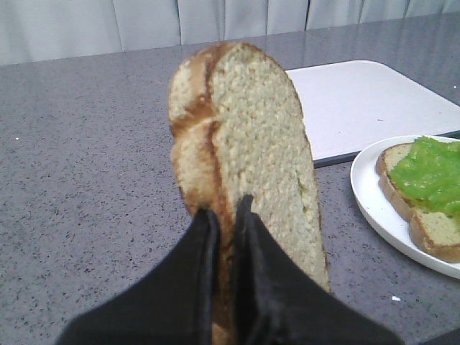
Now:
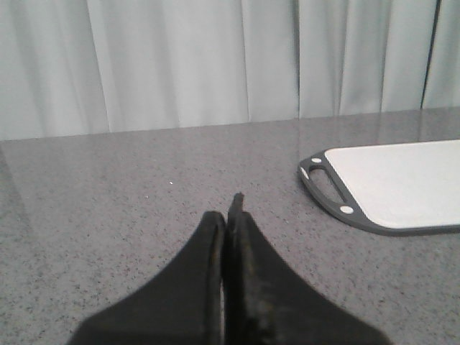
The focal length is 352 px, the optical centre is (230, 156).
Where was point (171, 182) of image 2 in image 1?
[18, 138]
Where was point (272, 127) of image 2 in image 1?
[150, 57]
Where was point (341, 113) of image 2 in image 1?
[226, 36]
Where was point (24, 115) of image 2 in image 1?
out of view
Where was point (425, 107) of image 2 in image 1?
[308, 28]
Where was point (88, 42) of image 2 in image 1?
out of view
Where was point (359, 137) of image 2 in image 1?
hidden
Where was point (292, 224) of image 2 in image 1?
[169, 177]
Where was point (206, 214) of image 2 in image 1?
on the gripper
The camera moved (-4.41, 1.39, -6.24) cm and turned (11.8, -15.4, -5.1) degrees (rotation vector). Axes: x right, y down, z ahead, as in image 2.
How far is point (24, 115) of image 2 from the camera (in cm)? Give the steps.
In image 1: out of view, so can't triangulate
Depth ≈ 76.2 cm
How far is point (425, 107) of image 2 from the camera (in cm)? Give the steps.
In image 1: (308, 28)
Lens distortion: small
With the camera's turn undone = (308, 28) rotated by (-11.8, 15.4, 5.1) degrees = (418, 109)
Disparity in x = 418 − 425 = -7 px, too small to triangulate
Depth ≈ 81.2 cm
